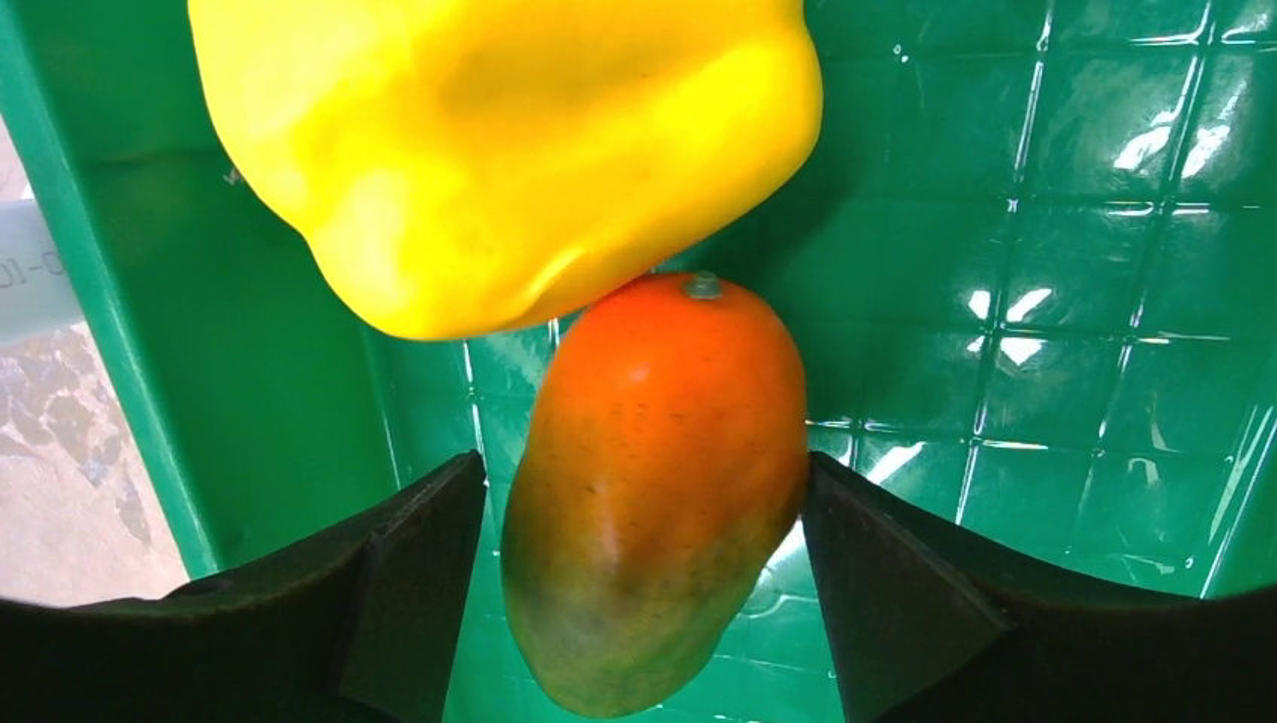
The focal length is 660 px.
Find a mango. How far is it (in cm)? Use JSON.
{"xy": [663, 573], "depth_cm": 11.2}
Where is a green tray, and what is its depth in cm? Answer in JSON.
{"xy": [1054, 302], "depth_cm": 13.9}
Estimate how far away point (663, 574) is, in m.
0.112
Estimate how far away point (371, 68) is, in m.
0.084
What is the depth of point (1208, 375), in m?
0.138
